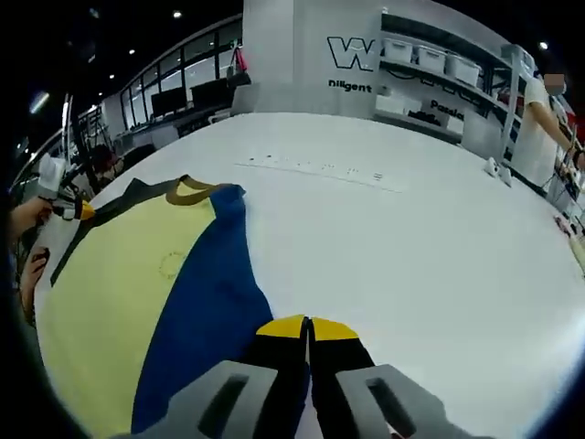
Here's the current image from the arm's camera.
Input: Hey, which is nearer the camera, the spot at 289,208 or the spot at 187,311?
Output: That would be the spot at 187,311.
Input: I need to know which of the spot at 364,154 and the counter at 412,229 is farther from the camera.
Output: I think the spot at 364,154.
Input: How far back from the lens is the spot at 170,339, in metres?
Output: About 0.099 metres from the camera.
